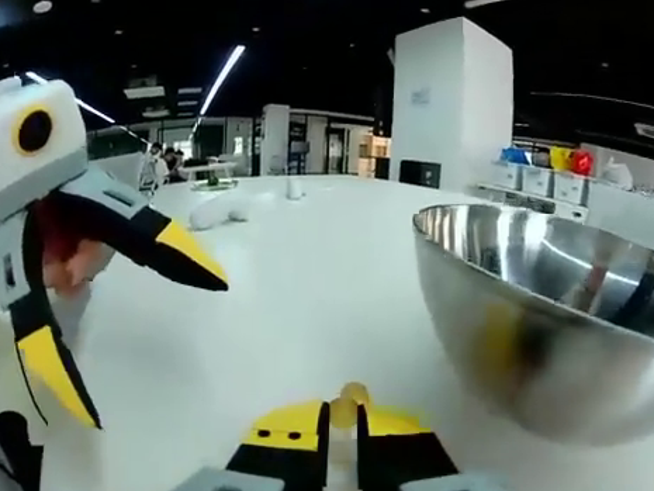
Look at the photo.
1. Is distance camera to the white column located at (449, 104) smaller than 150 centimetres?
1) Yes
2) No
2
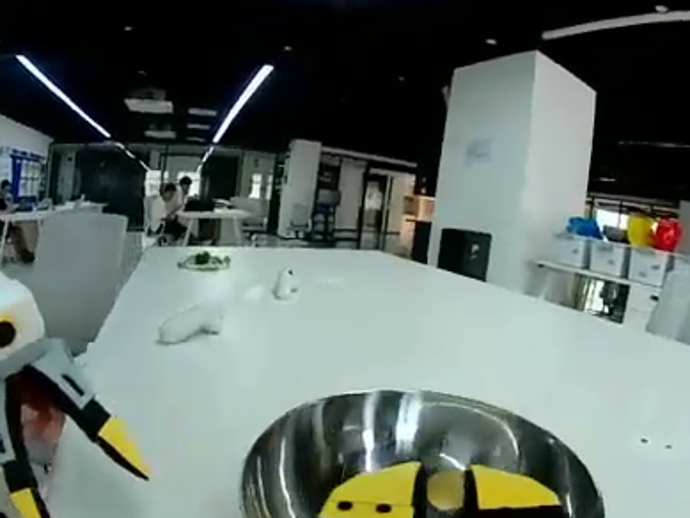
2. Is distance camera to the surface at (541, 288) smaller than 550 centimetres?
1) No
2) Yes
2
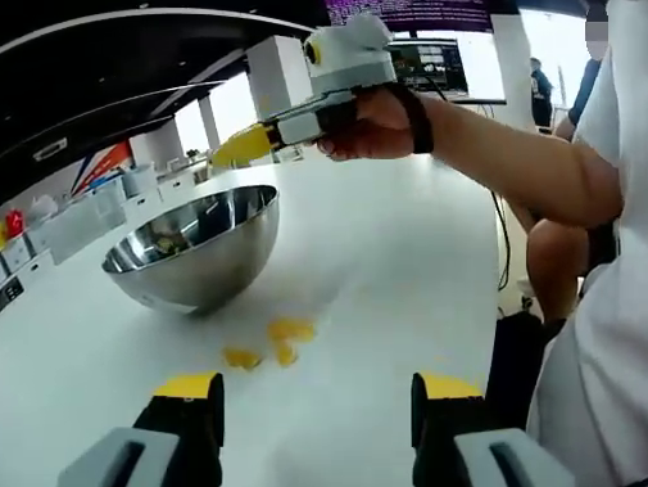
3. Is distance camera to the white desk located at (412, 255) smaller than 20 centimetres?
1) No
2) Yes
1
